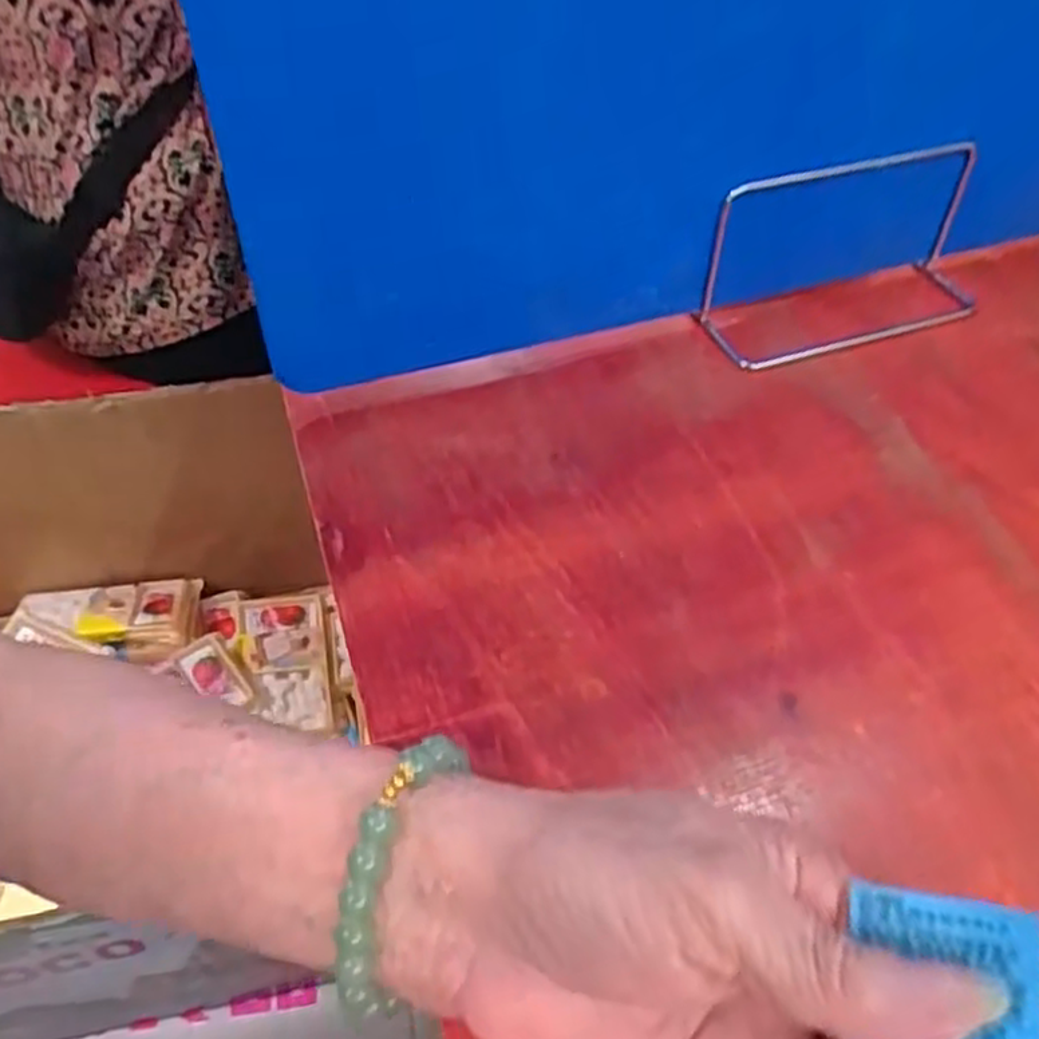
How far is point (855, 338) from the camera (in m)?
0.433
